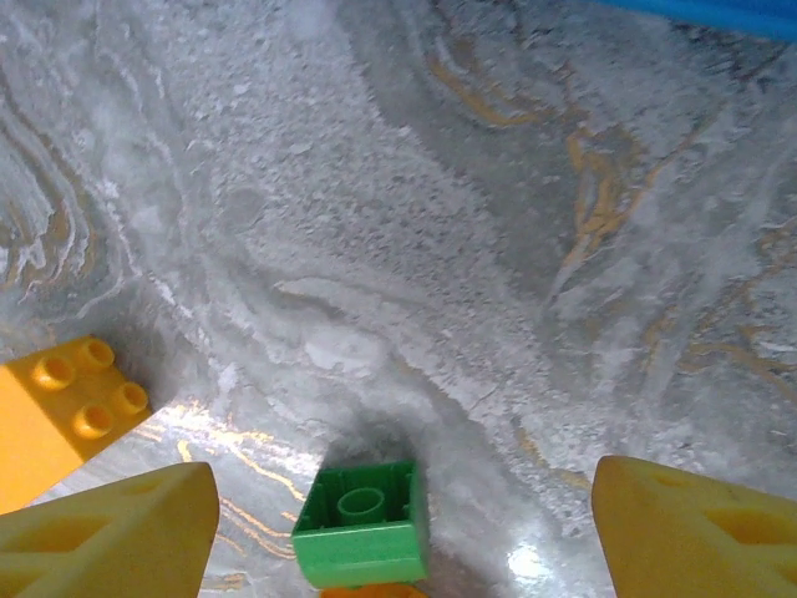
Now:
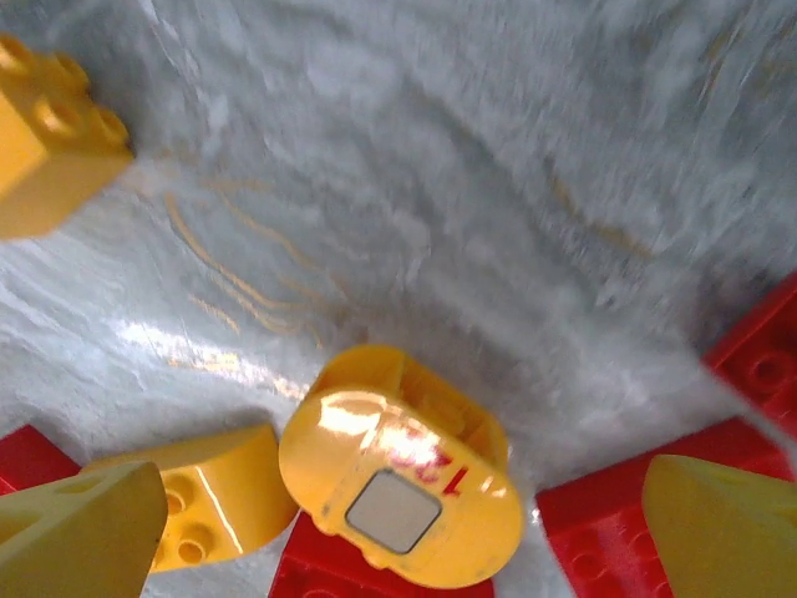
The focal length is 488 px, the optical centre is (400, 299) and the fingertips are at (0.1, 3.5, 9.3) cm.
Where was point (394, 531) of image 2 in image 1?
out of view
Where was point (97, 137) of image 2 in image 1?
[123, 418]
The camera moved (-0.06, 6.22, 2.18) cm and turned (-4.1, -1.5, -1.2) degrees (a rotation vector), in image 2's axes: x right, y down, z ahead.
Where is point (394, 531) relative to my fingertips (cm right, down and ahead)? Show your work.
In image 1: out of view, so can't triangulate
Depth ≈ 11.8 cm
Right of the camera = (x − centre x) × depth ÷ focal length = (394 − 400) × 11.8 ÷ 488 = -0.1 cm
Down from the camera = (y − centre y) × depth ÷ focal length = (531 − 299) × 11.8 ÷ 488 = 5.6 cm
Offset = (right, down, depth) − fingertips = (-0.1, 5.6, 11.8) − (0.1, 3.5, 9.3) = (-0.2, 2.1, 2.5) cm
Between the fingers? no
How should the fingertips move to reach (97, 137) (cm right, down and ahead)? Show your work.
In image 1: (123, 418)
Lens distortion: small
Without the rotation = (123, 418) rotated by (4.1, 1.5, 1.2) degrees = (141, 375)
Shift in y = 375 − 137 = 238 px
Pixels from centre = 375 − 299 = 76 px
Depth = (focal length × move down − pixels from centre × move ahead) ÷ shift = (488 × 6.22 − 76 × 2.18) ÷ 238 = (3035.36 − 165.68) ÷ 238 = 2869.68 ÷ 238 = 12.1 cm
Right of the camera = (x − centre x) × depth ÷ focal length = (97 − 400) × 12.1 ÷ 488 = -7.5 cm
Down from the camera = (y − centre y) × depth ÷ focal length = (137 − 299) × 12.1 ÷ 488 = -4.0 cm
Offset = (right, down, depth) − fingertips = (-7.5, -4.0, 12.1) − (0.1, 3.5, 9.3) = (-7.6, -7.5, 2.8) cm
Between the fingers? no
